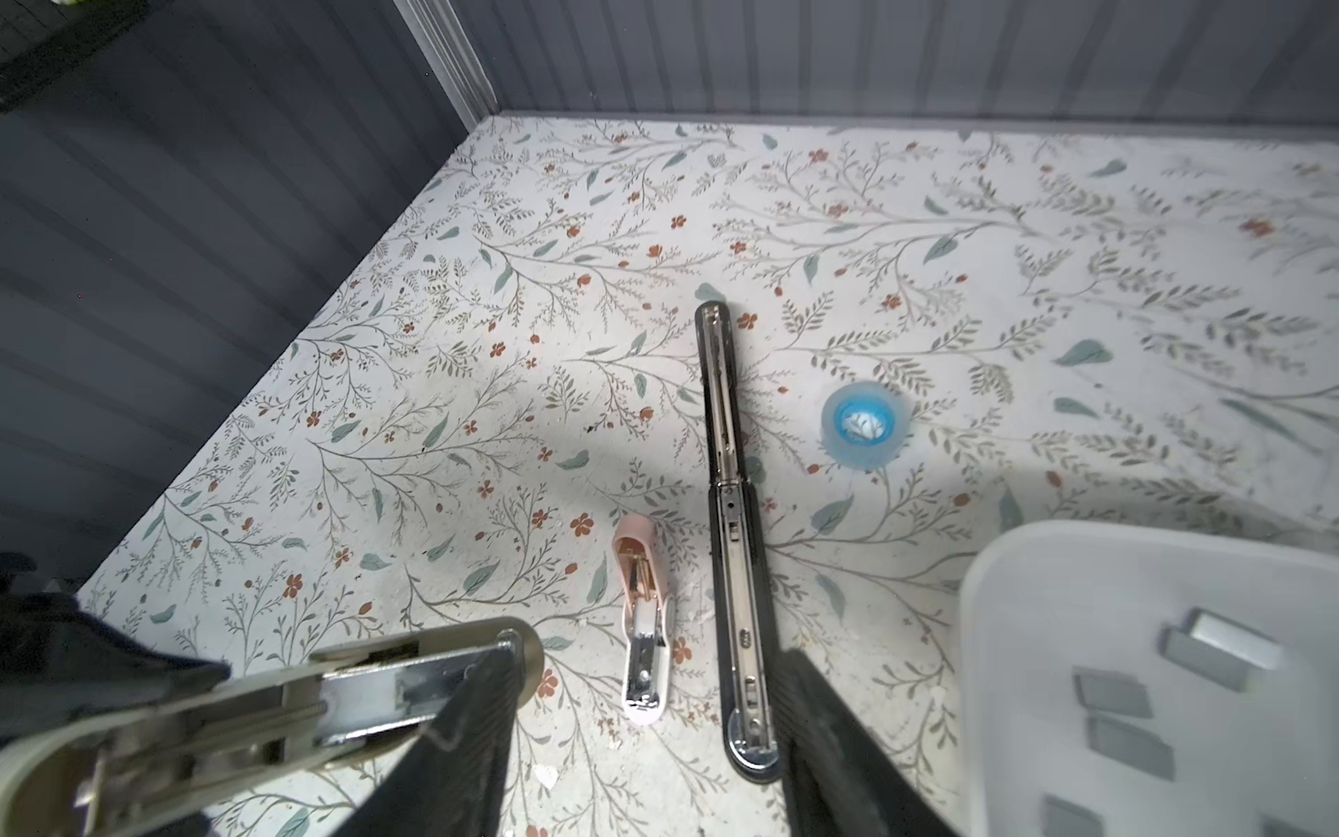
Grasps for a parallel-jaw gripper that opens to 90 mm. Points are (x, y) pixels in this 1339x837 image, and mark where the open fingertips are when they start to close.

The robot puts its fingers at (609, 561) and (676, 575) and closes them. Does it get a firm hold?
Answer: Yes

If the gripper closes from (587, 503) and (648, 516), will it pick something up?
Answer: No

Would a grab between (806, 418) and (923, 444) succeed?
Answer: Yes

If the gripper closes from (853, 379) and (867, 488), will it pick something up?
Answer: Yes

